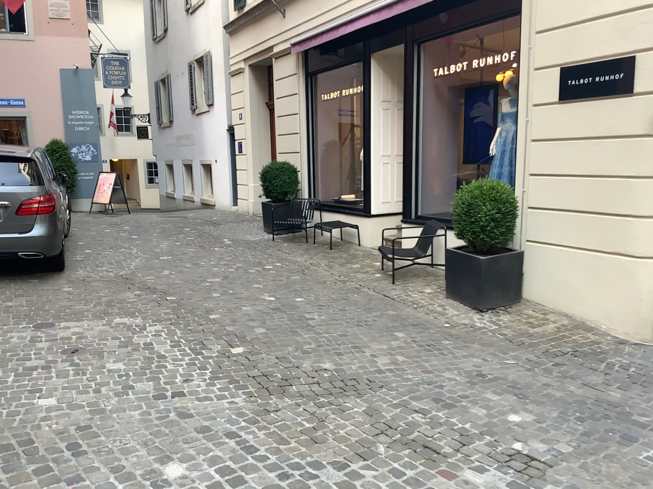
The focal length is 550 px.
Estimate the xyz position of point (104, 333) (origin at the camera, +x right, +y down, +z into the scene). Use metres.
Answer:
(-1.83, 0.75, 4.62)

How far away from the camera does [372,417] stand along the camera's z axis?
3.35 m

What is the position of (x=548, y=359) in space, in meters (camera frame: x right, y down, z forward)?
(2.01, 1.01, 4.82)

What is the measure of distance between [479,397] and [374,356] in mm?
974

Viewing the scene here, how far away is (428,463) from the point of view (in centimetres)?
285

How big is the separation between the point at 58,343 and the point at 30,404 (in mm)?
1183

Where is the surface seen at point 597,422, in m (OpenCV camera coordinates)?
(1.79, 1.15, 3.53)

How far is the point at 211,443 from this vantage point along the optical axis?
2.89 m

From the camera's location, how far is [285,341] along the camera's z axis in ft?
15.5

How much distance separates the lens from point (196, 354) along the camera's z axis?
427cm

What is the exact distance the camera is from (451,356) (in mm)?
4664

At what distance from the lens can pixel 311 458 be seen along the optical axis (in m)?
2.80

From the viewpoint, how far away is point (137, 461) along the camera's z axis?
8.79 feet

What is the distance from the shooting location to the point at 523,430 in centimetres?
333
